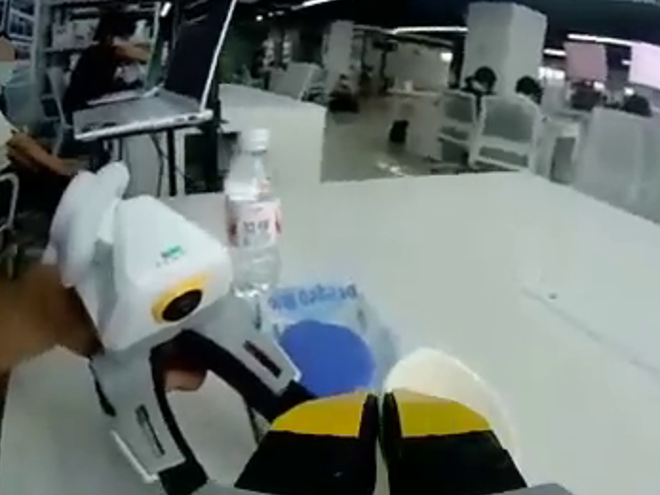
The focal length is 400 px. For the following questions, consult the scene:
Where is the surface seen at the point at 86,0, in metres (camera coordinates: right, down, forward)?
(-3.165, -2.913, 3.651)

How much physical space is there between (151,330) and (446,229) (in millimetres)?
551

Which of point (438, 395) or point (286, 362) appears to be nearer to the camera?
point (438, 395)

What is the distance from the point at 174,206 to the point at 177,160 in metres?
1.228

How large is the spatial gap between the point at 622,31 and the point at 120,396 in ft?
18.563

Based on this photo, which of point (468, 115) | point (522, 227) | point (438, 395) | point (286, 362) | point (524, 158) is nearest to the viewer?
point (438, 395)

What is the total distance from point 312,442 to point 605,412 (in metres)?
0.325

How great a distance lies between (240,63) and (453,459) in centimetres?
556.6

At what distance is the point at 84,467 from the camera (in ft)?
0.697

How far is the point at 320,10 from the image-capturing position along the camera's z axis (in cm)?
489.2

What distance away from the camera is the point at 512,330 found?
392mm

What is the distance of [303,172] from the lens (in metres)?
2.203

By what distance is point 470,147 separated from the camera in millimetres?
2990

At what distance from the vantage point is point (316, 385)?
29.7cm

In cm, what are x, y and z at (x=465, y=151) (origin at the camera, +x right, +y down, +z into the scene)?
(118.4, -84.1, 334.2)

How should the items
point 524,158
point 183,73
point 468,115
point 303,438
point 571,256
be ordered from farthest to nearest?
point 468,115 → point 524,158 → point 183,73 → point 571,256 → point 303,438

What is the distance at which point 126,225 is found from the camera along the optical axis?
0.156m

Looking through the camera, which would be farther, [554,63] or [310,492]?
[554,63]

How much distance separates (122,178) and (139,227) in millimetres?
28

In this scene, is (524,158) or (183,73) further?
(524,158)

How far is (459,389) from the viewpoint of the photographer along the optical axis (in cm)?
14.5

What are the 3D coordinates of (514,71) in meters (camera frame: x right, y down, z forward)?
(2.299, -2.209, 4.359)

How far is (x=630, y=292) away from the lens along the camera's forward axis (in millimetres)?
459
